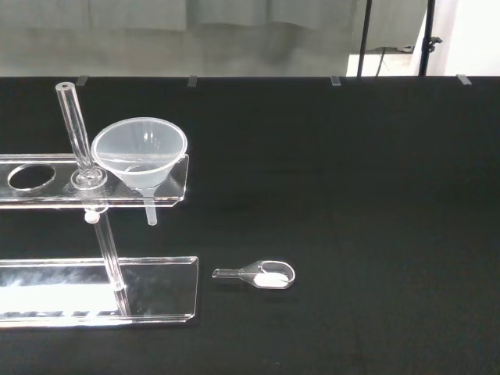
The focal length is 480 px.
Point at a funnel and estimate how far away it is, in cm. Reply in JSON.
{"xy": [139, 148], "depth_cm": 49.8}
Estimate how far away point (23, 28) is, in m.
1.14
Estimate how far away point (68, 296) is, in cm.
59.5
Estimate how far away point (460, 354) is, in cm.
54.7
